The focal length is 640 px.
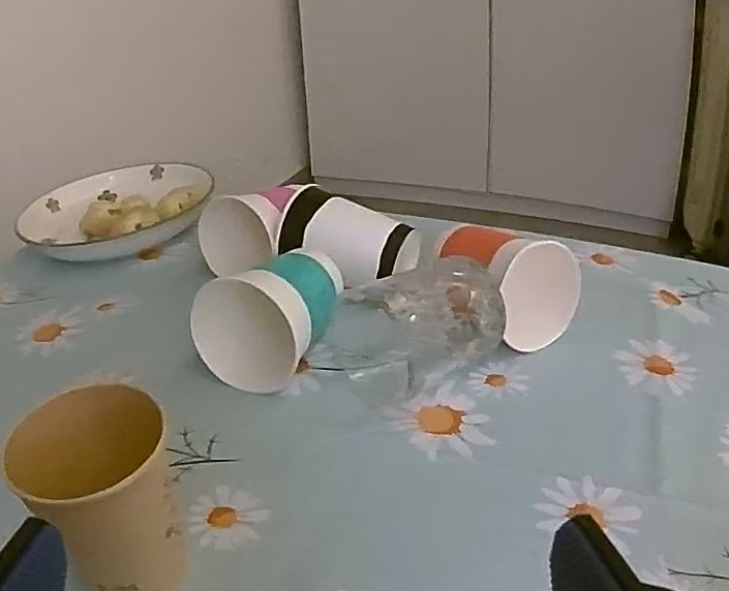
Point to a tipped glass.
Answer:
[431,315]

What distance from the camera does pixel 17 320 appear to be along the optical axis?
47.1 cm

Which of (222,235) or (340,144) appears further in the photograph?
(340,144)

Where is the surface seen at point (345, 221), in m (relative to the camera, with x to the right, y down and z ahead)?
(-0.013, -0.054, 0.460)

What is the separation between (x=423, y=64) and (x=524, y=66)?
25.8 cm

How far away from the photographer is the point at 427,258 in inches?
19.72

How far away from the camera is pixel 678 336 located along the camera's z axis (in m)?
0.426

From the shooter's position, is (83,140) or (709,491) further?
(83,140)

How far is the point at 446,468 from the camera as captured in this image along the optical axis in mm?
326

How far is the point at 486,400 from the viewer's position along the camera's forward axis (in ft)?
1.226

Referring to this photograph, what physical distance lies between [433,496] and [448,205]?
1.466 metres

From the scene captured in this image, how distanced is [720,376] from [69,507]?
39.6cm

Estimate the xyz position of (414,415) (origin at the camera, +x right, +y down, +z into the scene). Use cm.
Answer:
(2.9, 6.9, 36.2)

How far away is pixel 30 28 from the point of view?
825 millimetres

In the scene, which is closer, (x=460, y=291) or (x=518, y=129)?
(x=460, y=291)

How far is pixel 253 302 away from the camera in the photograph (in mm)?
363

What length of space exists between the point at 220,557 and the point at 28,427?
109mm

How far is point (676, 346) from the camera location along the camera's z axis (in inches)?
16.37
